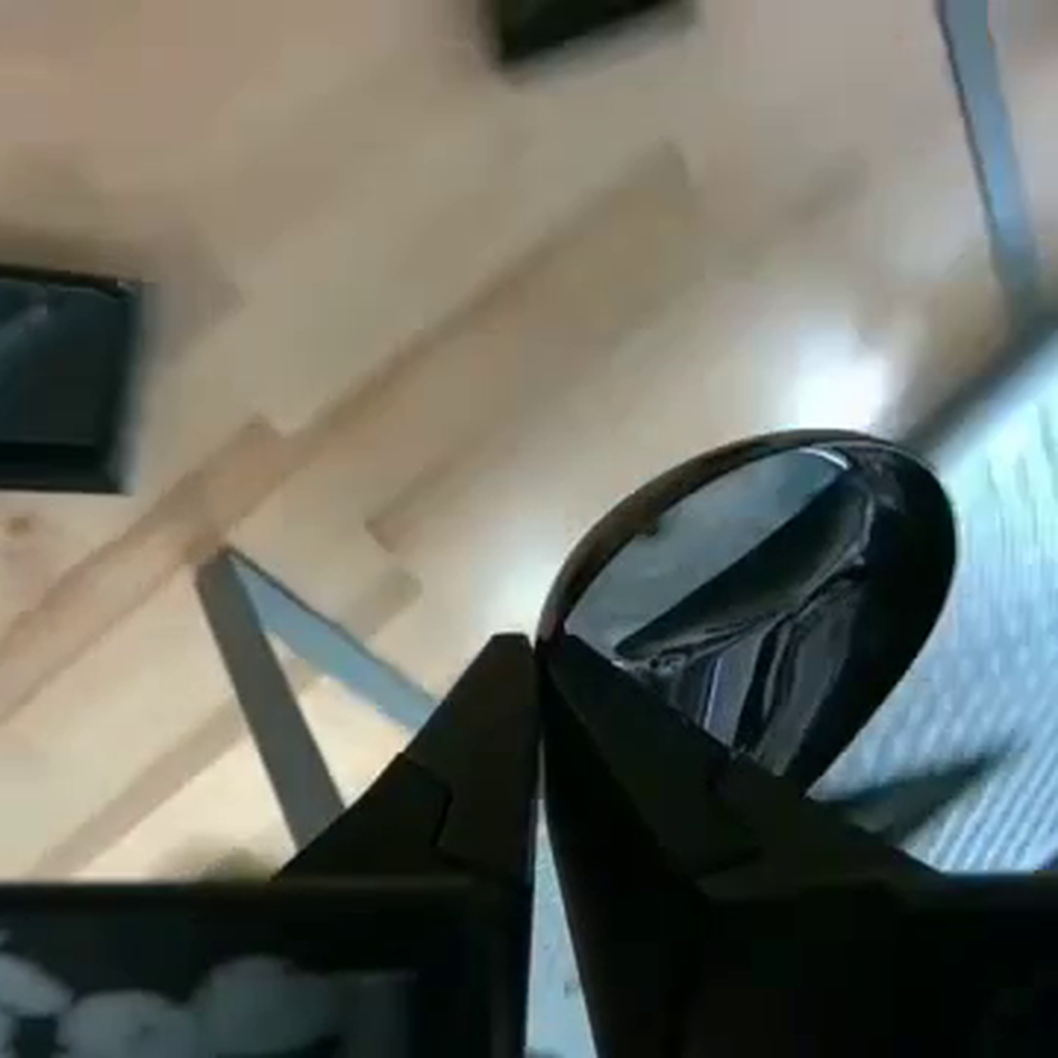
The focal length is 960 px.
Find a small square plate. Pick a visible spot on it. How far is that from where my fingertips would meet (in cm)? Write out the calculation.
Where the fingertips would meet: pixel (555, 688), depth ≈ 10.9 cm
Small square plate: pixel (10, 339), depth ≈ 23.8 cm
Ahead = object depth - fingertip depth = 23.8 - 10.9 = 12.9 cm
Right of the fingertips ≈ -12.4 cm
Down from the fingertips ≈ -6.5 cm
Distance = √(ahead² + right² + down²) = √(12.9² + (-12.4)² + (-6.5)²) = 19.0 cm
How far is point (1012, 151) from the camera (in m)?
0.362
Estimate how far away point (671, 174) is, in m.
0.306
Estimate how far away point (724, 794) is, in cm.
6.9
